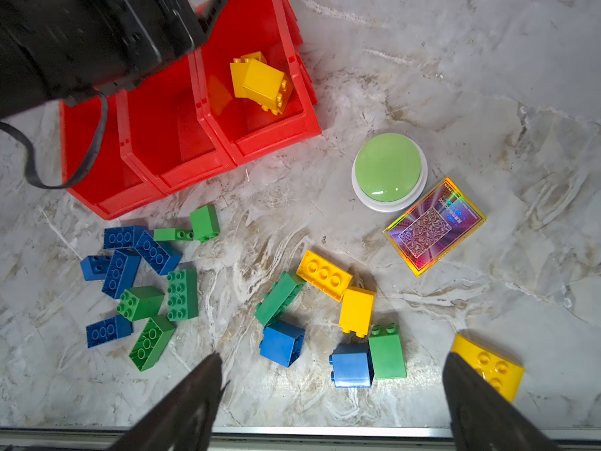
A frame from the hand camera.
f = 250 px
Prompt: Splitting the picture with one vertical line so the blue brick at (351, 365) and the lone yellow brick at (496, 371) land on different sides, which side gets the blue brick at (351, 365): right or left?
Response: Left

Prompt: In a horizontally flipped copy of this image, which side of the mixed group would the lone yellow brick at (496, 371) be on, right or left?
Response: Left

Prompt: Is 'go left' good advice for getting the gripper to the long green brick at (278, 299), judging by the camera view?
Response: Yes

